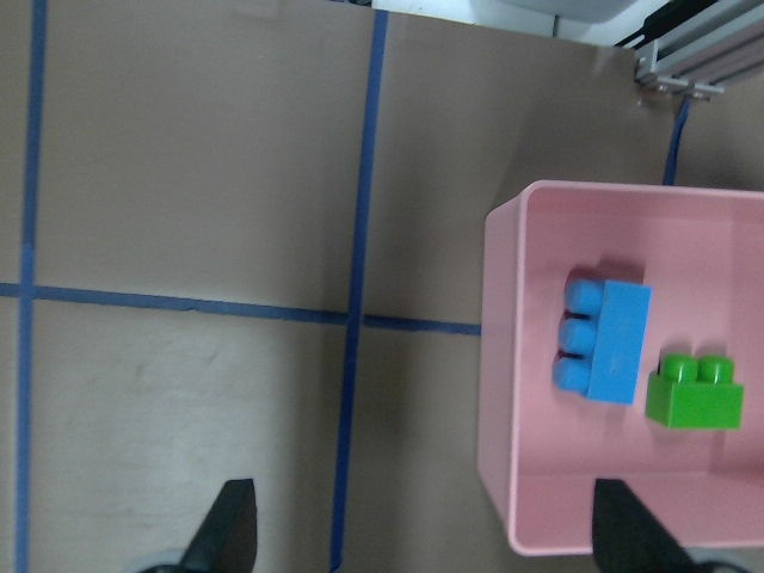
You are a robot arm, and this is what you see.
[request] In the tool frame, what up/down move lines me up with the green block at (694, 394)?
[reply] down 5.9 cm
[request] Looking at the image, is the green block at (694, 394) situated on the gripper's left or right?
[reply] right
